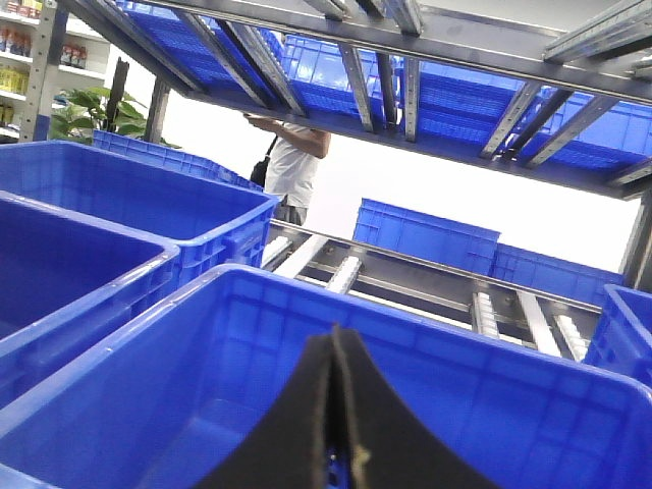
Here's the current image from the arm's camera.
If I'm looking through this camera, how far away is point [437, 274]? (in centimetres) 117.4 cm
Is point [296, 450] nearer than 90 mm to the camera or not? Yes
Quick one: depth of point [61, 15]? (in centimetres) 154.0 cm
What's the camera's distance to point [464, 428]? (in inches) 19.8 in
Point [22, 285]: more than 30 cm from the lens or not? Yes
